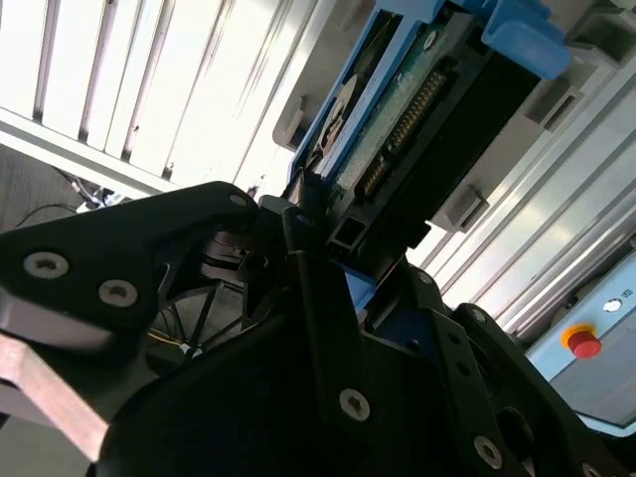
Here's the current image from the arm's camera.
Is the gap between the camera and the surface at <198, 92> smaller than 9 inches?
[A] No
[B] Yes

[A]

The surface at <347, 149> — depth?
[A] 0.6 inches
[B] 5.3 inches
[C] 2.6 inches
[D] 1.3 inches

[B]

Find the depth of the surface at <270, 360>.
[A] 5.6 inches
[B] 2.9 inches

[B]

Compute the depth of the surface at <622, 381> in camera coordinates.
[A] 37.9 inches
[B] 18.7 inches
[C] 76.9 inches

[B]

